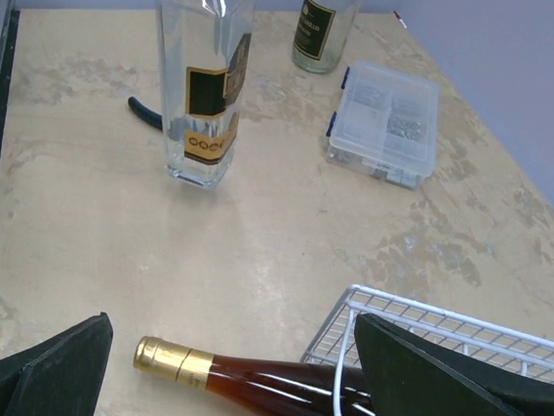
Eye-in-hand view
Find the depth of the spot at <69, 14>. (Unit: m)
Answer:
0.688m.
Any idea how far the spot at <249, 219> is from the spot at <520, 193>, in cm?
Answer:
39.1cm.
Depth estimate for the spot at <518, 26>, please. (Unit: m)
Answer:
0.657m.
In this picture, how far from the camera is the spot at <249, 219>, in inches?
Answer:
19.4in.
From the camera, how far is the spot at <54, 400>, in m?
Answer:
0.092m.
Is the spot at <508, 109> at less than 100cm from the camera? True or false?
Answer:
True.
